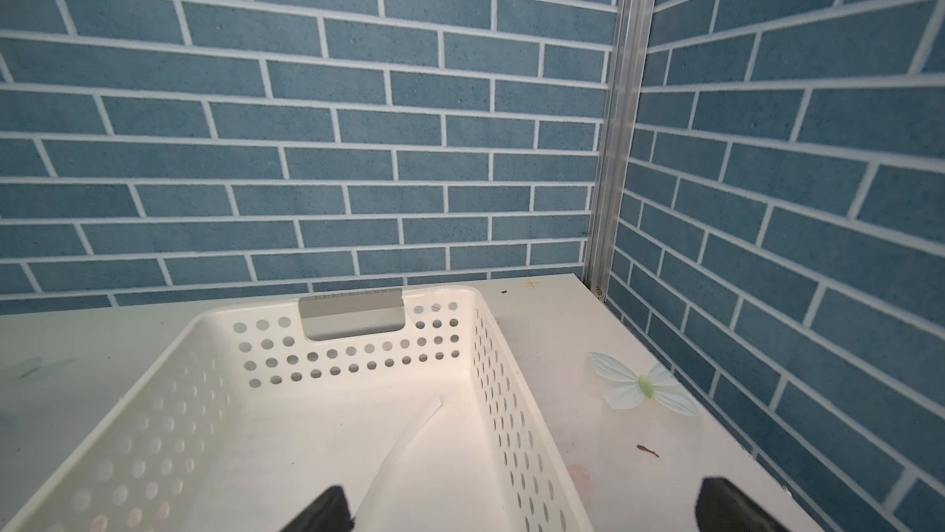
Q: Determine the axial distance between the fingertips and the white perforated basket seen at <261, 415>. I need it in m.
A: 0.158 m.
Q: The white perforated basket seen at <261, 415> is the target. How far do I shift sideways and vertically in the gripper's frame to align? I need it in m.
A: Left by 0.214 m, down by 0.131 m.
